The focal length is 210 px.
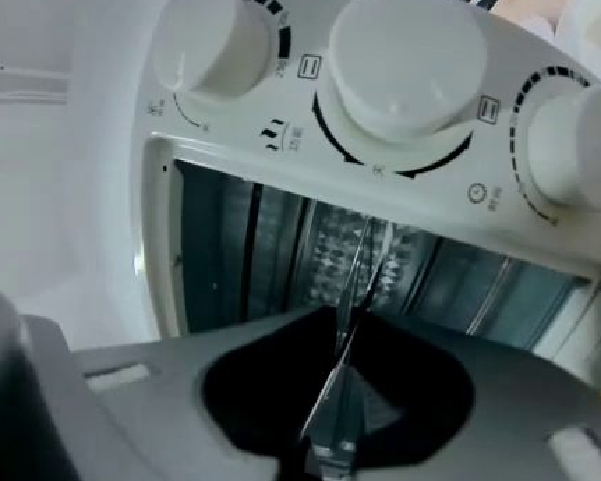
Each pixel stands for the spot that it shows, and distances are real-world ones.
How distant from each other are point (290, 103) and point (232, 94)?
22mm

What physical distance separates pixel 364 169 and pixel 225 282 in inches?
5.71

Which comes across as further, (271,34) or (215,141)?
(215,141)

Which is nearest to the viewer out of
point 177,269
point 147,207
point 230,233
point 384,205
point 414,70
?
point 414,70

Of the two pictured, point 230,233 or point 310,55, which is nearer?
point 310,55

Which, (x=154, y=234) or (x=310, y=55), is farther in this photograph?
(x=154, y=234)

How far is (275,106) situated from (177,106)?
0.045 metres

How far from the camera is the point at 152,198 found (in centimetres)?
10.0

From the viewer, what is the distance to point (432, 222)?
5.9cm

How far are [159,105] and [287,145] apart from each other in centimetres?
6.5

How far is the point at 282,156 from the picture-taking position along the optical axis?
0.065 metres

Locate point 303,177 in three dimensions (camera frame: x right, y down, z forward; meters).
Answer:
(0.001, -0.020, 0.067)

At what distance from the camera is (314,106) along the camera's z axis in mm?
55

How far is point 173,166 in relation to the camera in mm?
95

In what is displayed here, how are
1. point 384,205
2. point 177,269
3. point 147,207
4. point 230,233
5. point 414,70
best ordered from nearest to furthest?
1. point 414,70
2. point 384,205
3. point 147,207
4. point 177,269
5. point 230,233

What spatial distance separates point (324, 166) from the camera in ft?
0.203

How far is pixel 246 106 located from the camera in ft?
0.204

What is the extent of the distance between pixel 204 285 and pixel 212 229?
44 mm

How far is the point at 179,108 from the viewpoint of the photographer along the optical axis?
7.1cm

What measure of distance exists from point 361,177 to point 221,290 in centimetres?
14.8

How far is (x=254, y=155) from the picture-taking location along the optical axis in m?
0.069

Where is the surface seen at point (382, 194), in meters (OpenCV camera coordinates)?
(0.025, -0.014, 0.060)

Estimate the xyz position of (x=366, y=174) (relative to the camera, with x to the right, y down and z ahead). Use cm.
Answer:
(1.9, -1.9, 5.8)
